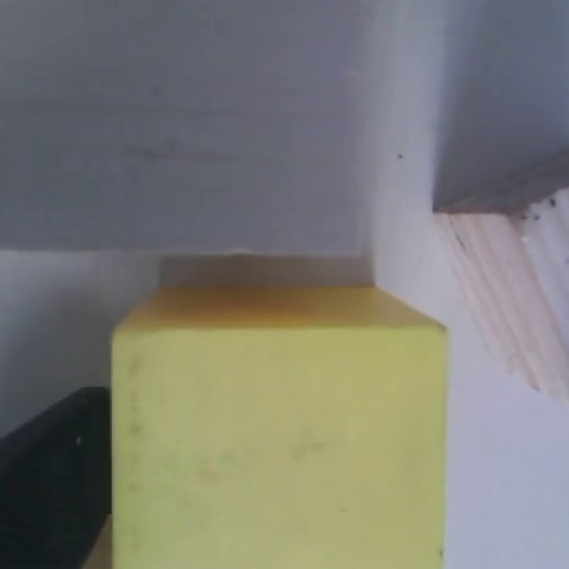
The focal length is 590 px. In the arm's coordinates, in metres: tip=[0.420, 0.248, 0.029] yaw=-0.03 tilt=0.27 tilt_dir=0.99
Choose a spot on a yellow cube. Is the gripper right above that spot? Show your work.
Yellow cube: at (277, 436)
Going straight down, the gripper lands at: (353, 427)
Offset right in the picture: about -0.015 m
Offset up in the picture: about 0.004 m
Picture right, in the arm's axes = (cos(yaw), sin(yaw)) = (cos(-0.03), sin(-0.03)) = (1.000, -0.030)
Picture up, in the arm's axes = (-sin(yaw), cos(yaw)) = (0.030, 1.000)
Move = offset right * picture right + offset up * picture up = -0.015 * (1.000, -0.030) + 0.004 * (0.030, 1.000) = (-0.015, 0.004) m
Target = tip + move = (0.420, 0.248) + (-0.015, 0.004) = (0.405, 0.252) m
Distance to move = sqrt((-0.015)^2 + 0.004^2) = 0.016 m
Lined up (within 0.02 m)? 0.016 < 0.02, so yes
